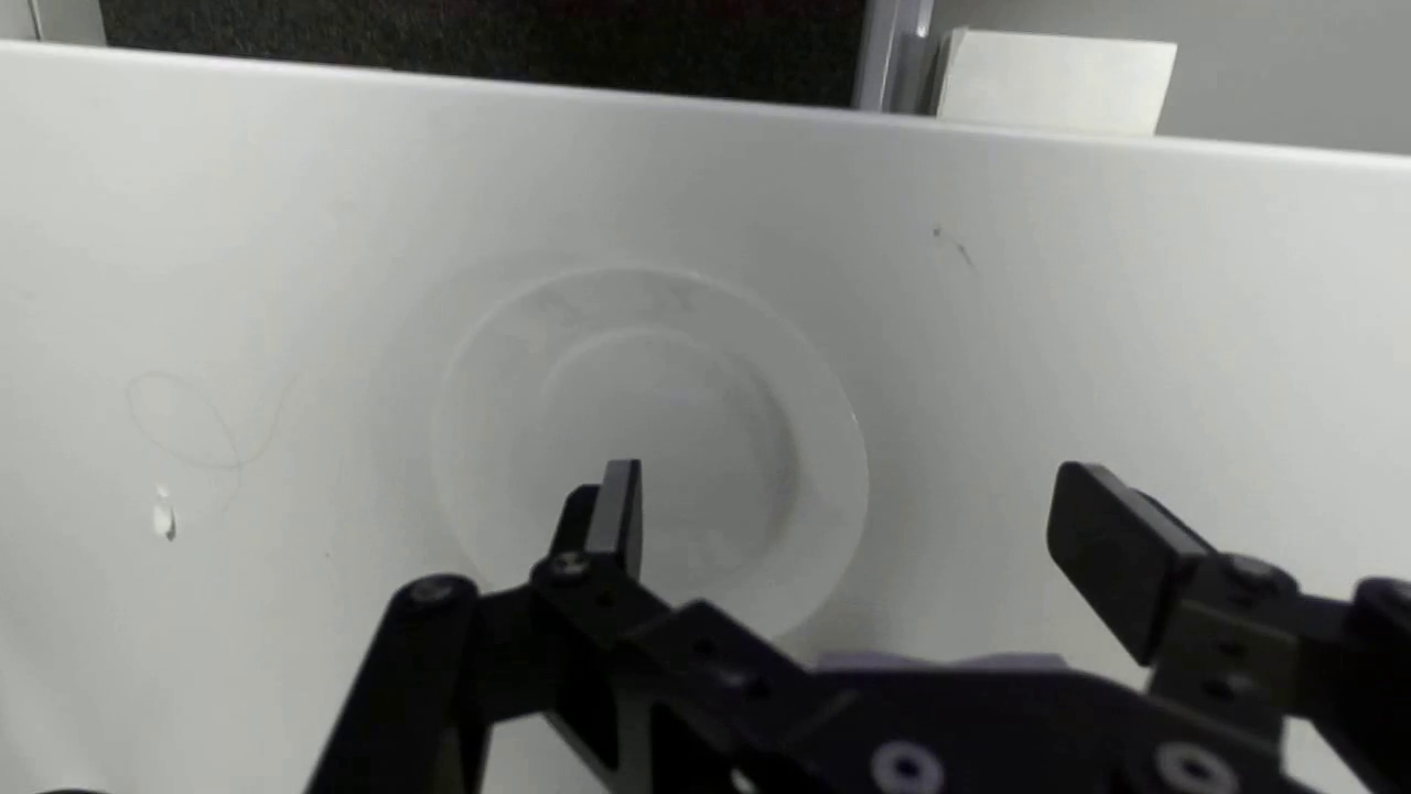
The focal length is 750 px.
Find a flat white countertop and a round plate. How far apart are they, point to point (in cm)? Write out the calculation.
Flat white countertop: at (1048, 288), depth ≈ 27.8 cm
Round plate: at (674, 429), depth ≈ 32.3 cm
Difference across the image ≈ 14.9 cm
Depth difference = 32.3 - 27.8 = 4.5 cm
Straight-line distance = √(difference across the image² + depth difference²) = √(14.9² + 4.5²) = 15.6 cm
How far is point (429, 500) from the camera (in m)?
0.364
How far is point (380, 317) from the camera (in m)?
0.334
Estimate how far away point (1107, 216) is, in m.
0.266
